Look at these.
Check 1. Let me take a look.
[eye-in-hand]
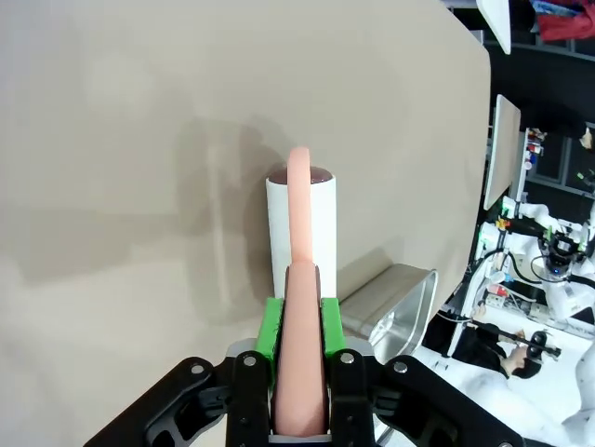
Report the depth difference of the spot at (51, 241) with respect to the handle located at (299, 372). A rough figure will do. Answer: About 21 mm.
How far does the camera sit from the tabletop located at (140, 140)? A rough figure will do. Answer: The depth is 150 mm.
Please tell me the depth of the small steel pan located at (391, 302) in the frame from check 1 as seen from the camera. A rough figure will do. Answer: That's 319 mm.
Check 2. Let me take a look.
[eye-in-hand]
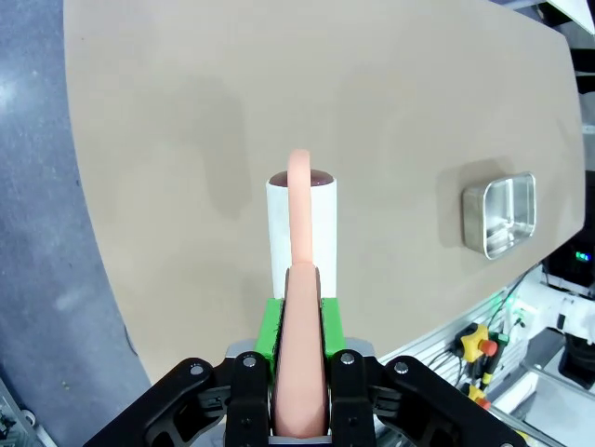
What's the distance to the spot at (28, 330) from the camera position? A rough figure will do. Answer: 976 mm.
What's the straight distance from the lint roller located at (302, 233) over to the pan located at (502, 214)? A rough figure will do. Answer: About 563 mm apart.
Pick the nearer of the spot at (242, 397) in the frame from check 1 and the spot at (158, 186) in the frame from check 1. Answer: The spot at (242, 397) in the frame from check 1 is closer to the camera.
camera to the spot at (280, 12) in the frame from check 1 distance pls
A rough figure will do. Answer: About 190 mm.
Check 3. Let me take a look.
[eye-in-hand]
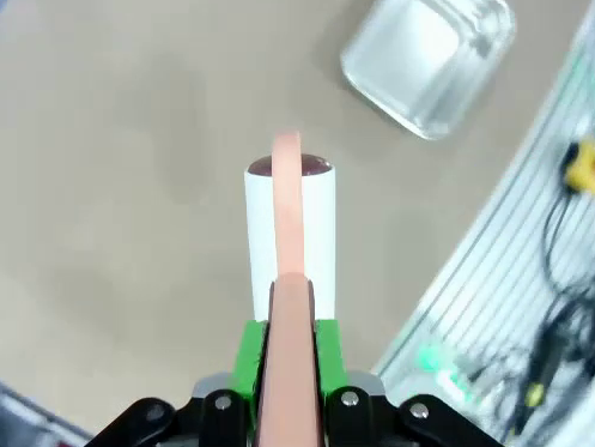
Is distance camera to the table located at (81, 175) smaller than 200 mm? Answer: No.
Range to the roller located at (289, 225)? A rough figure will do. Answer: 170 mm, roughly.
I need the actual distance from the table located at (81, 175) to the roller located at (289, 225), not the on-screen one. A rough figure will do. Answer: Looks like 332 mm.
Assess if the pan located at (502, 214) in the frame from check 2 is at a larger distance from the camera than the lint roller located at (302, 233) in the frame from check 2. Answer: Yes.
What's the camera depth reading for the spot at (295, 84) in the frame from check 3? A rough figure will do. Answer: 428 mm from the camera.
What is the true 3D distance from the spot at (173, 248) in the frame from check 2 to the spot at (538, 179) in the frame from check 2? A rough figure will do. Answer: About 738 mm, straight-line.
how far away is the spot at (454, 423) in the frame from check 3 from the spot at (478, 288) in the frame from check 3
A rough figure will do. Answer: Around 632 mm.
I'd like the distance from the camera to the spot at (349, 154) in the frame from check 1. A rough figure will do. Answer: Estimated at 285 mm.
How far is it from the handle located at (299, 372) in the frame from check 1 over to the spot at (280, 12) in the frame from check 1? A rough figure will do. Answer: Around 208 mm, point to point.
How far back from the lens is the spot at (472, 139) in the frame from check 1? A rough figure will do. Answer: The depth is 600 mm.
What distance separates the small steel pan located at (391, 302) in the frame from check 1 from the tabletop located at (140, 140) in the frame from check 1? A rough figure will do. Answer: About 267 mm.
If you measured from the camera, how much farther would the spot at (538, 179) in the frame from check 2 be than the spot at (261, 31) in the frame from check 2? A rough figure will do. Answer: It's 268 mm deeper.
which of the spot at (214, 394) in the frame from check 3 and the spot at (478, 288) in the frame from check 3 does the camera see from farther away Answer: The spot at (478, 288) in the frame from check 3, I'd say.
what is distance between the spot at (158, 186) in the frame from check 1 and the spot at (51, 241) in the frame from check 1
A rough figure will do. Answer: Estimated: 62 mm.
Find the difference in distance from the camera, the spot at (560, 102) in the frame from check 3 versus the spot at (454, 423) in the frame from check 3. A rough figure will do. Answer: Around 536 mm deeper.
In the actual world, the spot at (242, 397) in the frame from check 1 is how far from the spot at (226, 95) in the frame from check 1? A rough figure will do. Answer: That's roughly 156 mm.
